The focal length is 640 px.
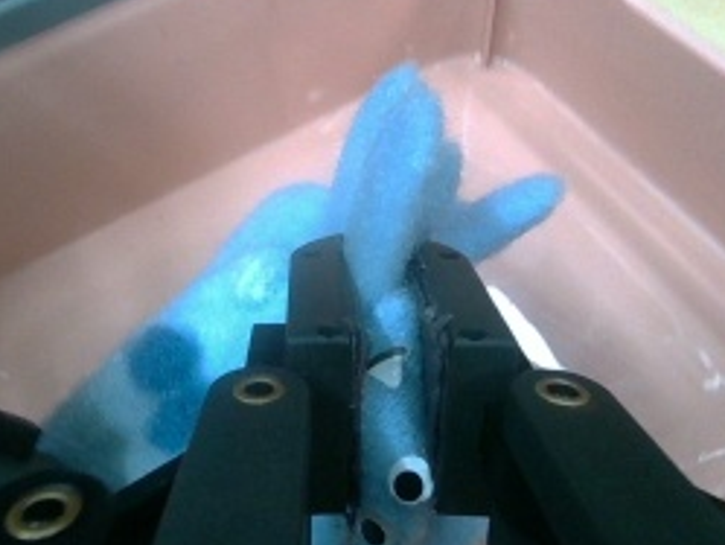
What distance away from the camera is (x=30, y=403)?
7.53 inches

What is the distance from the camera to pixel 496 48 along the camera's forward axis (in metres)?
0.25

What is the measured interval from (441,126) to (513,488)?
0.166ft

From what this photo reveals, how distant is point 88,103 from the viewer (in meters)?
0.18

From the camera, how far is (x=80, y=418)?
88 millimetres

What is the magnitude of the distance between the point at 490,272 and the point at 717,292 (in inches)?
2.62

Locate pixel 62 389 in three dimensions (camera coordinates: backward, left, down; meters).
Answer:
(-0.194, 0.095, 0.037)

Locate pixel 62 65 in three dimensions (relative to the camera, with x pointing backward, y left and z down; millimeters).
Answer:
(-172, 85, -59)

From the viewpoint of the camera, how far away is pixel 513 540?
69 mm

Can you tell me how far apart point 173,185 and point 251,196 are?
0.095 ft

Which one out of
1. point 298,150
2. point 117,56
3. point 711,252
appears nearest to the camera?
point 117,56

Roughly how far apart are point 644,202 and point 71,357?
0.20 m

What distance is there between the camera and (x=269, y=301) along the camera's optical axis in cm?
10.0

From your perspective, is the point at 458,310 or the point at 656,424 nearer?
the point at 458,310

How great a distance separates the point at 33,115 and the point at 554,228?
16.6 cm

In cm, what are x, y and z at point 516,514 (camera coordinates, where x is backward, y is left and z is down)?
(-6.8, -1.6, 2.5)

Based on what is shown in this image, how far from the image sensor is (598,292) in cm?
20.2

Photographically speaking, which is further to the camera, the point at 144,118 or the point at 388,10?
the point at 388,10

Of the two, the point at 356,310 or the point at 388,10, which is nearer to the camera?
the point at 356,310

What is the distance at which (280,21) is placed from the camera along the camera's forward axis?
202 millimetres

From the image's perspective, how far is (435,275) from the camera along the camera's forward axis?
0.293 feet

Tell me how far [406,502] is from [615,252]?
0.510ft

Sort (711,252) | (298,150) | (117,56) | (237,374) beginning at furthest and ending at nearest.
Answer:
(298,150), (711,252), (117,56), (237,374)
